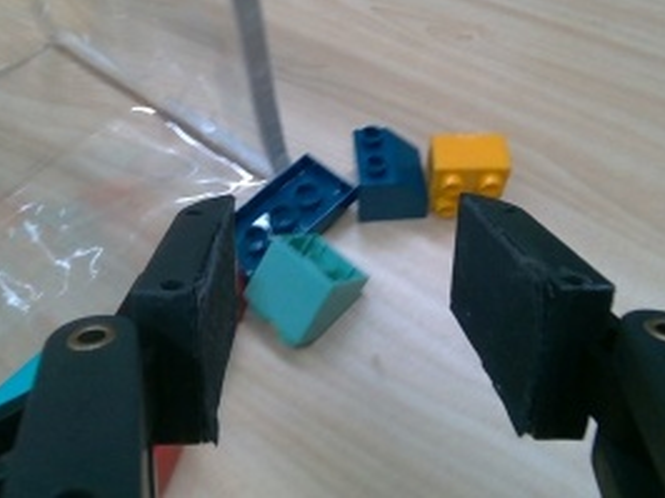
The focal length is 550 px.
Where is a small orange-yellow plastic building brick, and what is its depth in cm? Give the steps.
Pixel: (466, 156)
Opposite edges: (428, 175), (508, 175)
Size in pixels = 508 - 428 = 80 px
Real size ≈ 3.2 cm
Depth = focal length × real size / size in pixels = 550 × 3.2 / 80 = 22.0 cm
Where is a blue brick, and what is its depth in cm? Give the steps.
Pixel: (393, 191)
Opposite edges: (387, 130), (393, 220)
Size in pixels = √((393 - 387)² + (220 - 130)²) = 90 px
Real size ≈ 4.0 cm
Depth = focal length × real size / size in pixels = 550 × 4.0 / 90 = 24.4 cm
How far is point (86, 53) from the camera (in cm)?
33.3
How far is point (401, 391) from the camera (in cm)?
20.3
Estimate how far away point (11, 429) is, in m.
0.064
